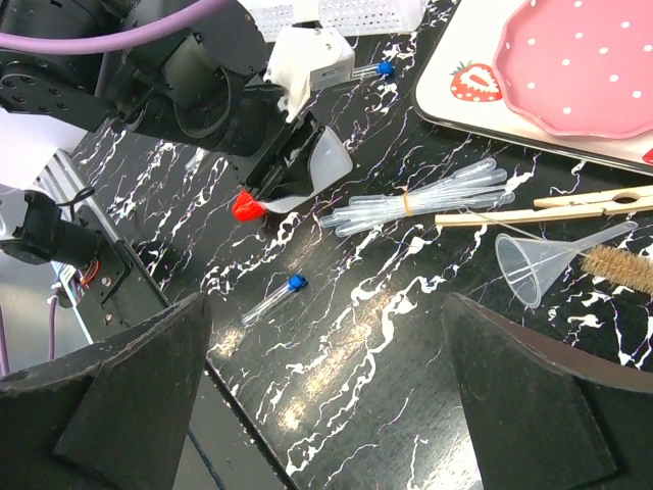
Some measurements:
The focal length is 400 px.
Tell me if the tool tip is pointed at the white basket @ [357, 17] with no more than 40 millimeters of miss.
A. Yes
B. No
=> B
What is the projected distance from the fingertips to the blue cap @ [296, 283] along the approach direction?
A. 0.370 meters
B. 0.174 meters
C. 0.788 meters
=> B
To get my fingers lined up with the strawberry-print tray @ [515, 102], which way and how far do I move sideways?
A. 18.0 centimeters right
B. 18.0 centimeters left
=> A
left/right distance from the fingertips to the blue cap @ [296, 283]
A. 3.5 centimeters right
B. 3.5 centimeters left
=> B
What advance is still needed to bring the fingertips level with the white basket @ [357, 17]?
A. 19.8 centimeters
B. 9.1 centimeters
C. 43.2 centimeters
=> C
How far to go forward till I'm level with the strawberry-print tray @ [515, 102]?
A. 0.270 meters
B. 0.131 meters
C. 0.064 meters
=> A
